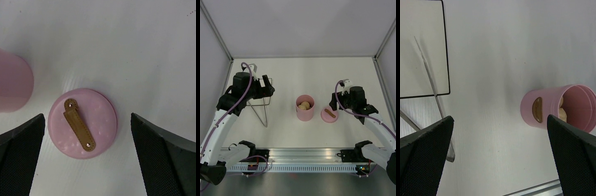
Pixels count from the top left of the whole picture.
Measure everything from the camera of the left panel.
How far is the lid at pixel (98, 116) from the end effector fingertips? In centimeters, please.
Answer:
8.8 centimetres
